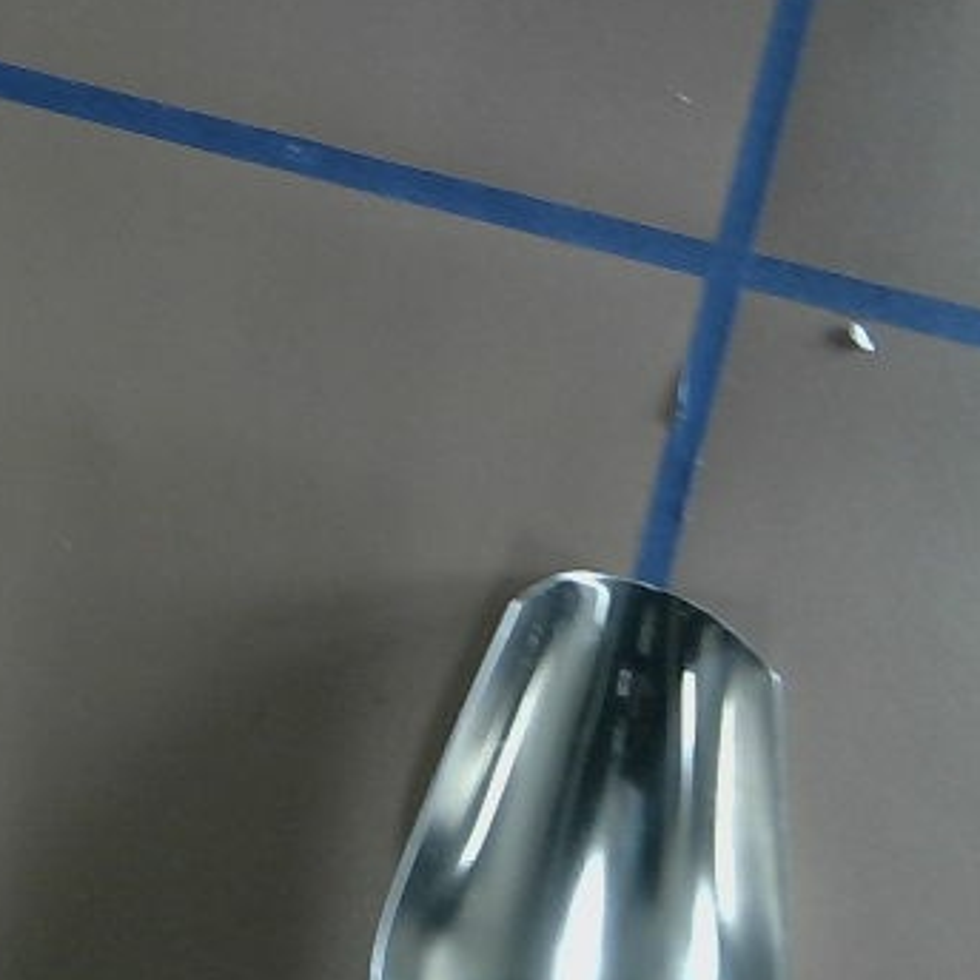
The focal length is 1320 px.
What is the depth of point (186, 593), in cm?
36.2
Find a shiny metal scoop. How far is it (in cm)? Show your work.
Position in the image: (579, 941)
Opposite edges: (411, 836), (782, 836)
Apparent size = 782 - 411 = 371 px
Real size ≈ 9.6 cm
Distance = focal length × real size / apparent size = 1320 × 9.6 / 371 = 34.2 cm
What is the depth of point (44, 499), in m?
0.365
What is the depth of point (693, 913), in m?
0.330
